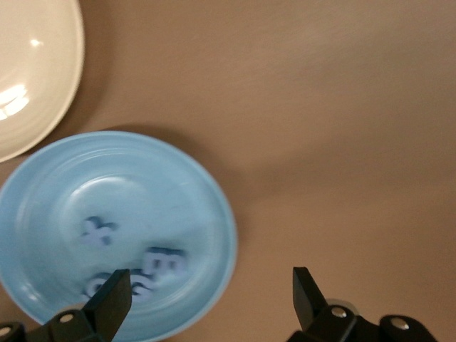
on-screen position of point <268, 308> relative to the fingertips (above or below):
Below.
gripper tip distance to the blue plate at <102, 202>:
0.132 m.
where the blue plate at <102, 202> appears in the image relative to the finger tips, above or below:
Above.
